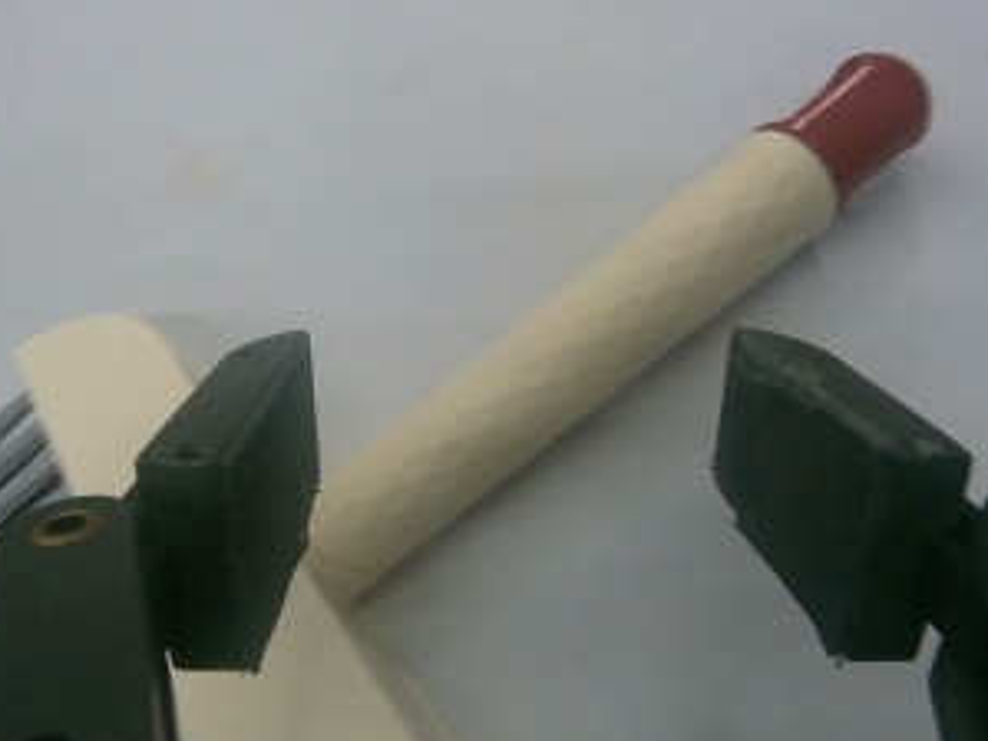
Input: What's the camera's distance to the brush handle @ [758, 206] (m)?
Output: 0.134 m or so.
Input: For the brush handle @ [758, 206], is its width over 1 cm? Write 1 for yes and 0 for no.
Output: 1
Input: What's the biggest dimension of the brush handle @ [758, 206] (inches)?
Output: Roughly 5.7 in.
